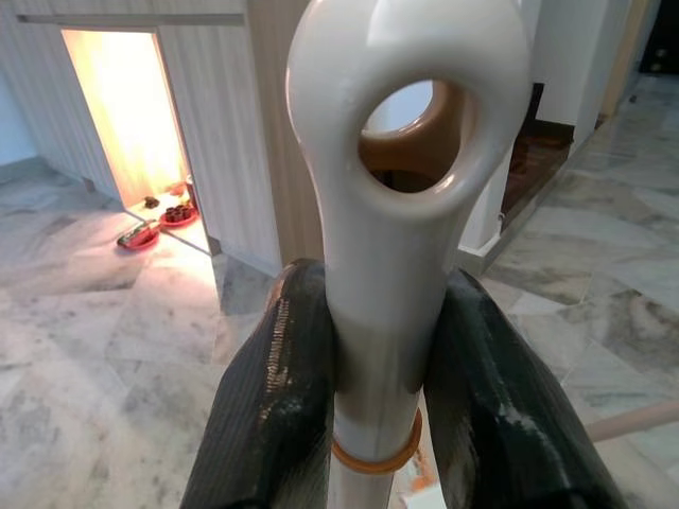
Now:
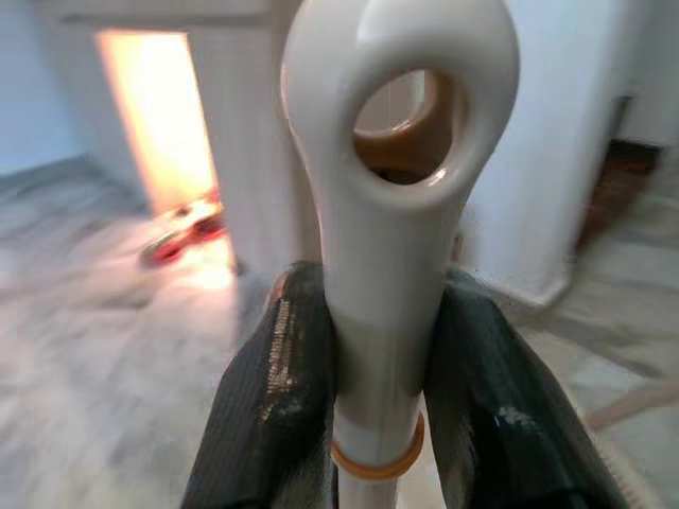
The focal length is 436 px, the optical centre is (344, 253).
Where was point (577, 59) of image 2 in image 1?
hidden
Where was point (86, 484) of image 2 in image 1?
[104, 429]
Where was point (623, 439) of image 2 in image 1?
[549, 349]
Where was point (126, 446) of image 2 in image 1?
[136, 398]
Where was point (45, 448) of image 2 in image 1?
[58, 407]
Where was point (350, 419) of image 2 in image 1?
on the gripper
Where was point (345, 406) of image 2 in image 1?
on the gripper
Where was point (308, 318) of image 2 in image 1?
on the gripper
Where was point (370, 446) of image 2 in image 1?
on the gripper
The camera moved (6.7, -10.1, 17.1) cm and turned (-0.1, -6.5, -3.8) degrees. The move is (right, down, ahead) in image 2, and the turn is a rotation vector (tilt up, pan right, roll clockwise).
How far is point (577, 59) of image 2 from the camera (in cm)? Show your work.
Match in image 1: hidden, so can't triangulate
Estimated depth ≈ 88.4 cm
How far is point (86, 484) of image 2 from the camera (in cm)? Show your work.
Match in image 1: (104, 429)
Lens distortion: small
Corrected for the turn = (104, 429) rotated by (0.1, 6.5, 3.8) degrees = (155, 405)
Parallax in y = 405 − 484 = -79 px
Pixels from centre = 405 − 253 = 152 px
Depth = (focal length × move down − pixels from centre × move ahead) ÷ parallax = (436 × (-10.1) − 152 × 17.1) ÷ (-79) = (-4403.6 − 2599.2) ÷ (-79) = -7002.8 ÷ (-79) = 88.6 cm
